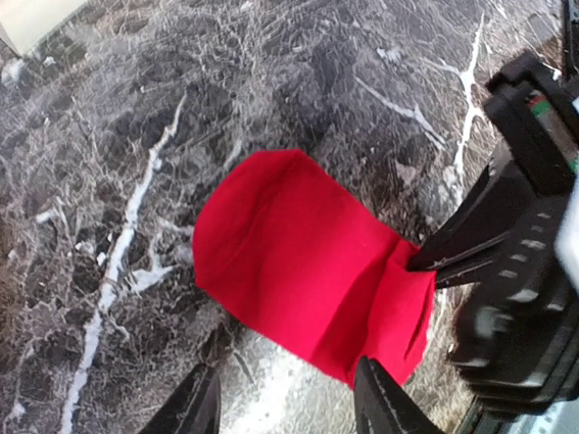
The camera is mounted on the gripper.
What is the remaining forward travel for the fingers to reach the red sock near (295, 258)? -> 0.067 metres.
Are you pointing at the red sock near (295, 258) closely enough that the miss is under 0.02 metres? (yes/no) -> Yes.
